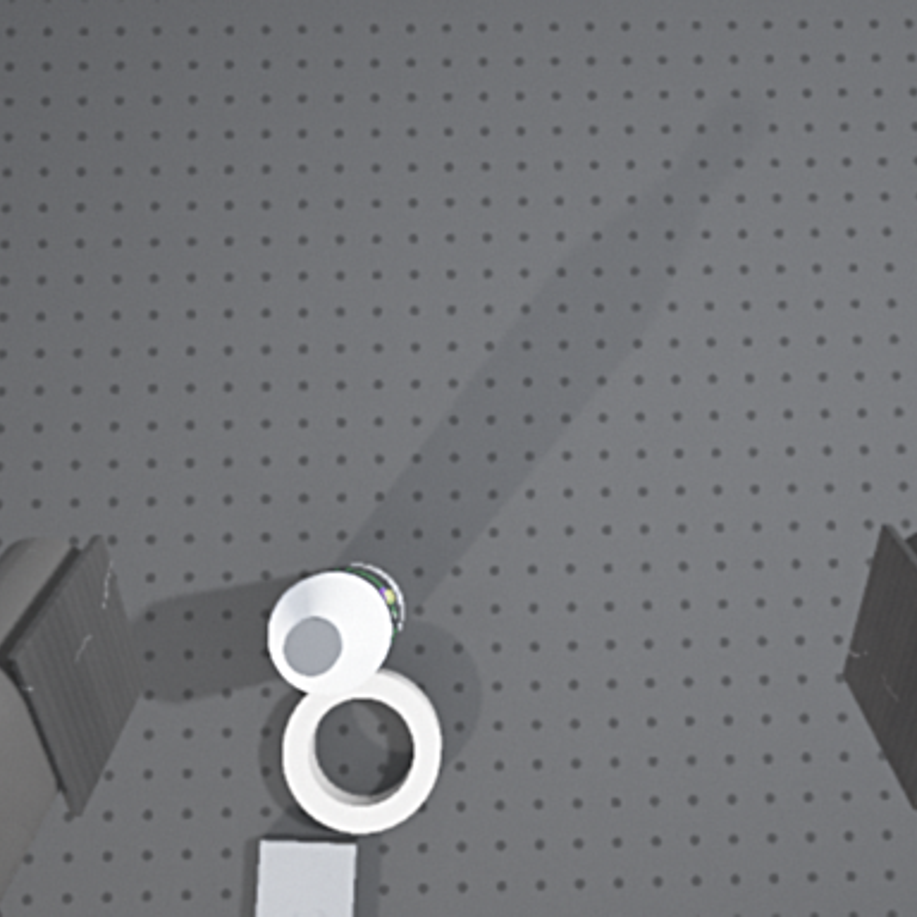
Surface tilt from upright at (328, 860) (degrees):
90°
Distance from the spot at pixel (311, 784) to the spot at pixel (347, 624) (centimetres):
19 cm
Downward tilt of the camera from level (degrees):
85°
